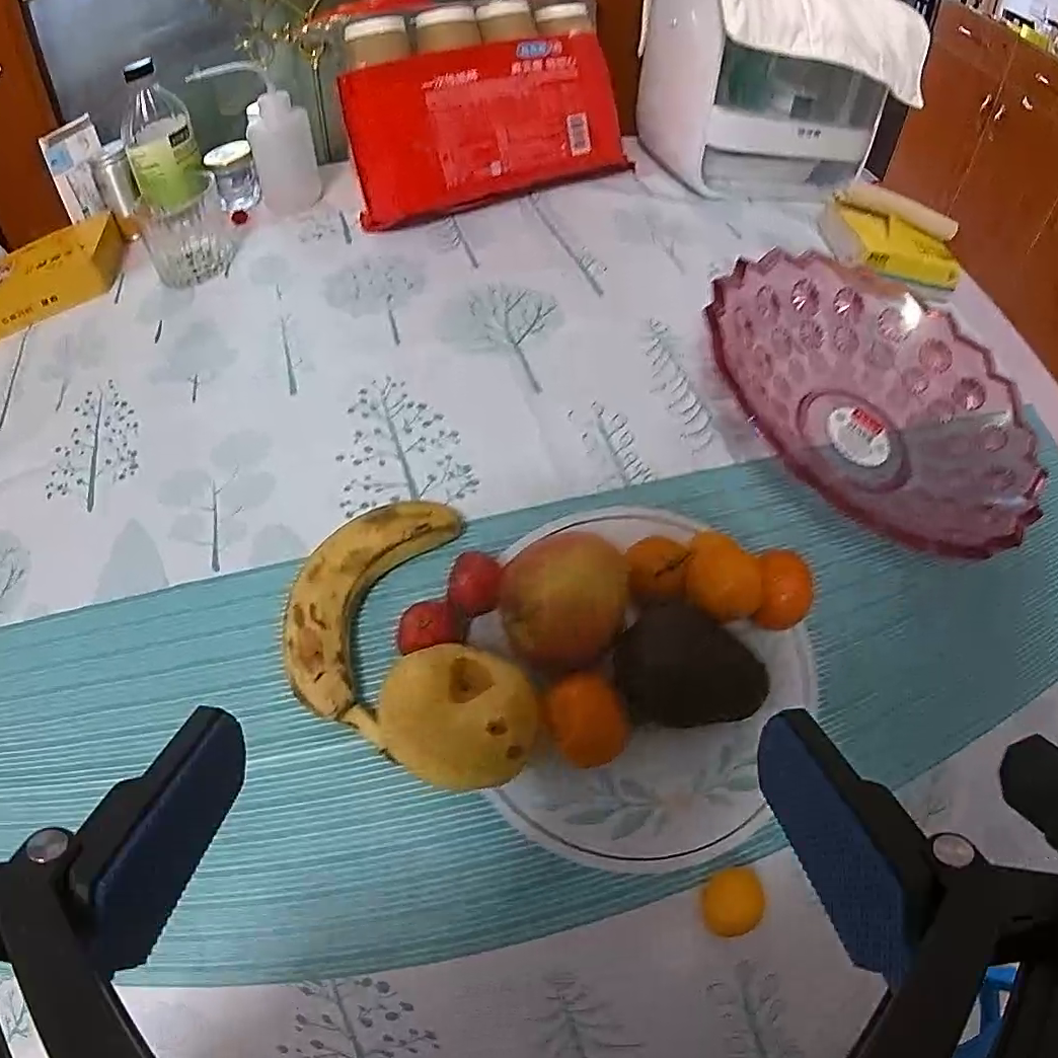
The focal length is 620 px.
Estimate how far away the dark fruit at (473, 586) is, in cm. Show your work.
Real size ≈ 3.4 cm
Opposite edges: (467, 618), (480, 552)
Size in pixels = √((480 − 467)² + (618 − 552)²) = 67 px
Depth = focal length × real size / size in pixels = 620 × 3.4 / 67 = 31.5 cm
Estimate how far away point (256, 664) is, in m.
0.318
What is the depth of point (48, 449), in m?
0.395
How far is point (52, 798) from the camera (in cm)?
26.9
